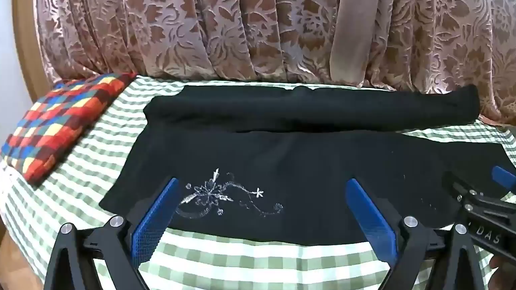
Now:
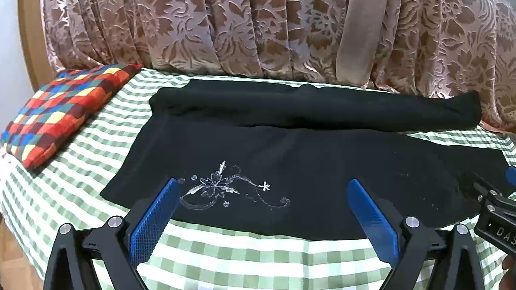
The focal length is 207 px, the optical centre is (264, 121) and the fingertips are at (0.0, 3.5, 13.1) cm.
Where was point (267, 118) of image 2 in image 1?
[262, 122]
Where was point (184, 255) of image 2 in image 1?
[181, 262]
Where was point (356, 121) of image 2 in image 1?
[352, 121]
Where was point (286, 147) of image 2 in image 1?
[281, 152]
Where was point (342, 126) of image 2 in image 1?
[338, 128]
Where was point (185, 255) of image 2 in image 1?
[181, 262]
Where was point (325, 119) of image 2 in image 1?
[319, 121]
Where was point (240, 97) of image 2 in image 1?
[234, 102]
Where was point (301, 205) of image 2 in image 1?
[297, 210]
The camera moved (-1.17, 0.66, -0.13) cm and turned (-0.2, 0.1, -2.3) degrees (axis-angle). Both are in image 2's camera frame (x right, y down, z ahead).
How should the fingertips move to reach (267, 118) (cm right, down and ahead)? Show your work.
Match in image 1: (262, 122)
Lens distortion: small
Corrected for the turn = (262, 122) rotated by (0.2, -0.1, 2.3) degrees = (262, 121)
Parallax in x = 262 - 267 = -5 px, too small to triangulate
Estimated depth ≈ 33.6 cm
Right of the camera = (x - centre x) × depth / focal length = (267 - 264) × 33.6 / 207 = 0.5 cm
Down from the camera = (y - centre y) × depth / focal length = (118 - 121) × 33.6 / 207 = -0.5 cm
Offset = (right, down, depth) - fingertips = (0.5, -0.5, 33.6) - (0.0, 3.5, 13.1) = (0.5, -4.0, 20.5) cm
Between the fingers? no
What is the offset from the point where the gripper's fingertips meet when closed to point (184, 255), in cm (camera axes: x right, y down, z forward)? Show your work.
Match in image 1: (181, 262)
Lens distortion: too large to triangulate
Estimated depth ≈ 16.7 cm
Right of the camera ≈ -8.1 cm
Down from the camera ≈ 13.6 cm
Offset = (right, down, depth) - fingertips = (-8.1, 13.6, 16.7) - (0.0, 3.5, 13.1) = (-8.1, 10.1, 3.6) cm
Between the fingers? no
